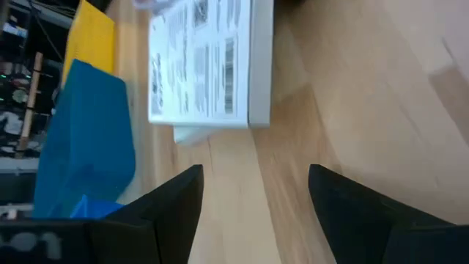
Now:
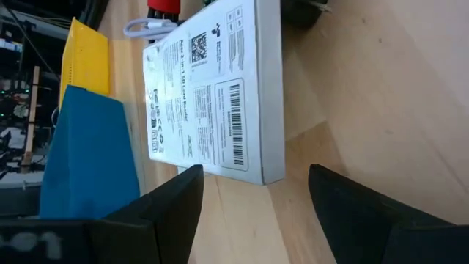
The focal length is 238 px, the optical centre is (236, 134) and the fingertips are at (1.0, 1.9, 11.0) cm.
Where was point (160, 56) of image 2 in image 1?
[165, 25]
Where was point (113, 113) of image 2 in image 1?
[115, 89]
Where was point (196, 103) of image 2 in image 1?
[195, 62]
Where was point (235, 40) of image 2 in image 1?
[233, 1]
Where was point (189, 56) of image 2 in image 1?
[192, 21]
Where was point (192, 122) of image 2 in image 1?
[190, 80]
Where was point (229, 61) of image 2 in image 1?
[226, 21]
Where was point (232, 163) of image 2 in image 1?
[223, 112]
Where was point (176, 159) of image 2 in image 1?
[173, 117]
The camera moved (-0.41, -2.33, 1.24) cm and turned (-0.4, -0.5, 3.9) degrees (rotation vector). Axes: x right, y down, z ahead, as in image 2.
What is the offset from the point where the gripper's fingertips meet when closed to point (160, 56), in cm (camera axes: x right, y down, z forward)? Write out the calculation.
In image 1: (165, 25)
Lens distortion: small
With the camera's turn undone = (165, 25) rotated by (0.4, 0.5, -3.9) degrees = (160, 28)
Parallax in y = 28 - 56 = -28 px
Pixels from centre = 28 - 134 = -106 px
Depth = (focal length * move down - pixels from centre * move ahead) / parallax = (238 * (-2.33) - (-106) * 1.24) / (-28) = (-554.54 - (-131.44)) / (-28) = -423.1 / (-28) = 15.1 cm
Right of the camera = (x - centre x) * depth / focal length = (160 - 236) * 15.1 / 238 = -4.8 cm
Down from the camera = (y - centre y) * depth / focal length = (56 - 134) * 15.1 / 238 = -4.9 cm
From the fingertips = (right, down, depth) - fingertips = (-4.8, -4.9, 15.1) - (1.0, 1.9, 11.0) = (-5.8, -6.8, 4.1) cm
Between the fingers? no
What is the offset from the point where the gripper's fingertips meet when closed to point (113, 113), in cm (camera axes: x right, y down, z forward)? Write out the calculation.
In image 1: (115, 89)
Lens distortion: small
With the camera's turn undone = (115, 89) rotated by (0.4, 0.5, -3.9) degrees = (115, 96)
Parallax in y = 96 - 113 = -17 px
Pixels from centre = 96 - 134 = -38 px
Depth = (focal length * move down - pixels from centre * move ahead) / parallax = (238 * (-2.33) - (-38) * 1.24) / (-17) = (-554.54 - (-47.12)) / (-17) = -507.42 / (-17) = 29.8 cm
Right of the camera: about -15.5 cm
Down from the camera: about -2.7 cm
From the fingertips = (right, down, depth) - fingertips = (-15.5, -2.7, 29.8) - (1.0, 1.9, 11.0) = (-16.5, -4.6, 18.8) cm
Between the fingers? no
